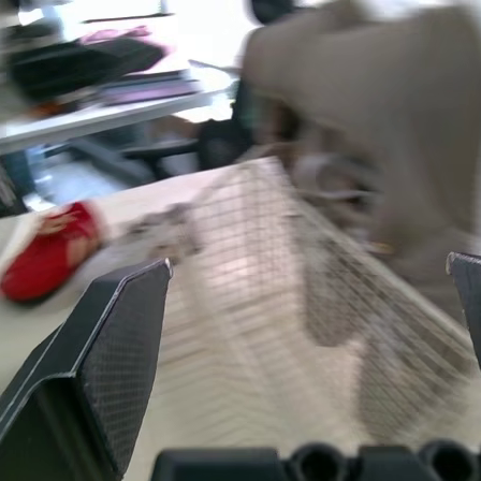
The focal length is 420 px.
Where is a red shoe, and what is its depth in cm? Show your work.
Pixel: (68, 238)
Endpoints: (8, 299), (90, 213)
Apparent size = √((90 − 8)² + (299 − 213)²) = 119 px
True size ≈ 14.4 cm
Distance = focal length × true size ÷ apparent size = 420 × 14.4 ÷ 119 = 50.8 cm
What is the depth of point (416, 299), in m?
0.197
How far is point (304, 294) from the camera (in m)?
0.334
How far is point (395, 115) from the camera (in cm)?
15.6
